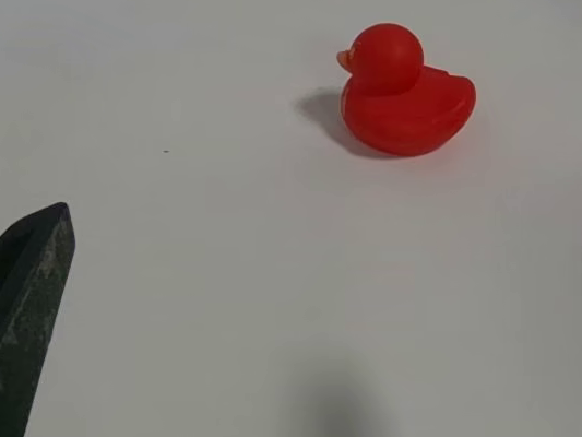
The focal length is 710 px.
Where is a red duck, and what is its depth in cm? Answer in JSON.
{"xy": [408, 105], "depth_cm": 30.5}
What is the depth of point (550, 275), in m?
0.27
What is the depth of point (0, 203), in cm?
31.0
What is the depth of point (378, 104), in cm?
30.6
